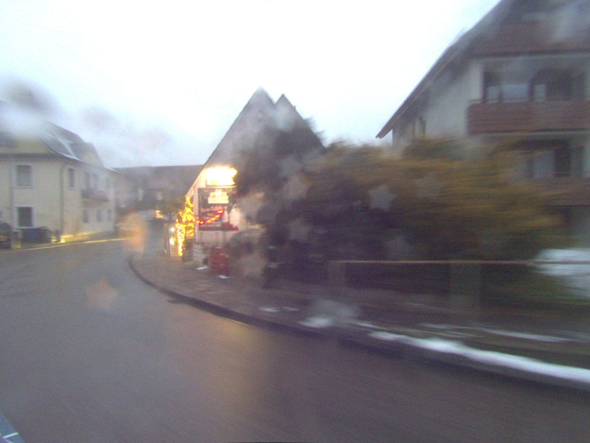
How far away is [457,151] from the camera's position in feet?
19.4

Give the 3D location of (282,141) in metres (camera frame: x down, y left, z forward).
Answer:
(-1.61, 0.27, 7.60)

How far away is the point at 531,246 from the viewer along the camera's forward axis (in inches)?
221

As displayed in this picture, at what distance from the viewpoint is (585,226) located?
5254 millimetres

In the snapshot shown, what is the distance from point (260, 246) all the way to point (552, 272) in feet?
23.4

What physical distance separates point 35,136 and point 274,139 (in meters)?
29.0

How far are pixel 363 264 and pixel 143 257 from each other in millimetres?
13208

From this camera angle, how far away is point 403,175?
6.07 metres

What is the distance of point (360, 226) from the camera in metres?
7.02

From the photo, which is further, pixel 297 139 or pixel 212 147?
pixel 212 147

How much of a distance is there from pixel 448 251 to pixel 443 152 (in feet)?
5.18

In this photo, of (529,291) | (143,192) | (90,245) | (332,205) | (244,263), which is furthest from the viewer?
(143,192)

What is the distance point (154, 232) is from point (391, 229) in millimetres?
44616

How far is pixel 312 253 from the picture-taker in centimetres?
777

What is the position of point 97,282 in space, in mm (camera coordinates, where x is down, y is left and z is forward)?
(1664, 5571, 10063)

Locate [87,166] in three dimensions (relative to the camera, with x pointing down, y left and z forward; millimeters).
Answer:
(-4975, 19267, 33005)

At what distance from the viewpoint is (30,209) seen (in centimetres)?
2828

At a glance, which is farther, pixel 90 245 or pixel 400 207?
pixel 90 245

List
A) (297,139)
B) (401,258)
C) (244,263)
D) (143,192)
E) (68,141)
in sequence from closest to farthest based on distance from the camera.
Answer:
(401,258) < (297,139) < (244,263) < (68,141) < (143,192)

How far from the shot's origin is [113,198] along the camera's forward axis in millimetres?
39556

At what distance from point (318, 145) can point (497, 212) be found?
3.93m

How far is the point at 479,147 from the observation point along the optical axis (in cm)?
588

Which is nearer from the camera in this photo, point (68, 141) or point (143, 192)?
point (68, 141)
